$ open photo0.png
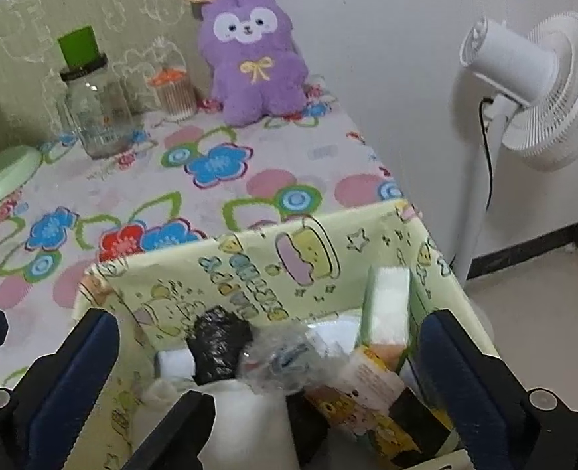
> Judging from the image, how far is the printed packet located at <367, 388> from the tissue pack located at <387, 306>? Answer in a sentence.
It's about 45 mm.
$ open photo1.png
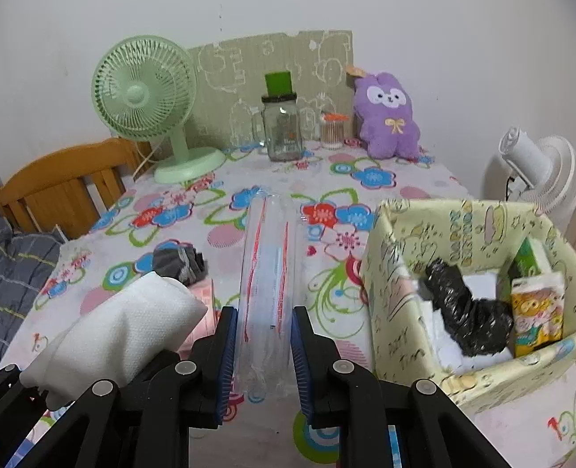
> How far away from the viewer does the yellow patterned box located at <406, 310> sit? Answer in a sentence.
The camera is 132 mm from the yellow patterned box located at <406, 310>.
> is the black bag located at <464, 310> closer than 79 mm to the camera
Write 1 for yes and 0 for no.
0
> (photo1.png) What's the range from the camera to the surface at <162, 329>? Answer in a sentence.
Its depth is about 102 mm.
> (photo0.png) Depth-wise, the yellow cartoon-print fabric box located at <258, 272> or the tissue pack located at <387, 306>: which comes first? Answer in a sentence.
The nearer one is the tissue pack.
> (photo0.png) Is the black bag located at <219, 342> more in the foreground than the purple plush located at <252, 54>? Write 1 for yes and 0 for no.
1
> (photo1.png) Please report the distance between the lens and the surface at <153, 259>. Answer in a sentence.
The camera is 281 mm from the surface at <153, 259>.
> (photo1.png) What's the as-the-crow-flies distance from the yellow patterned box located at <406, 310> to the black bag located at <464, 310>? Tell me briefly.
Looks like 109 mm.
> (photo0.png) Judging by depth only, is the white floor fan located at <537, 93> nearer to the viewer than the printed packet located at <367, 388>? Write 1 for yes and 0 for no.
0
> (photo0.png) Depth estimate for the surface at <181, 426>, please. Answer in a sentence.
Its depth is about 95 mm.
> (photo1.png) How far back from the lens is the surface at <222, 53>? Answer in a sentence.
The depth is 533 mm.
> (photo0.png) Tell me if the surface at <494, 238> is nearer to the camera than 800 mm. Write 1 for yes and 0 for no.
0
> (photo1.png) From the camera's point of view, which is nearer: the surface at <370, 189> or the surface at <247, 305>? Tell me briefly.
The surface at <247, 305>, it seems.
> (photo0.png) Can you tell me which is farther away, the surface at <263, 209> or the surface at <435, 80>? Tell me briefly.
Farther: the surface at <435, 80>
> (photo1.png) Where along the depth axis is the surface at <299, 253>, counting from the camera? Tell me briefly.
134 mm or so.
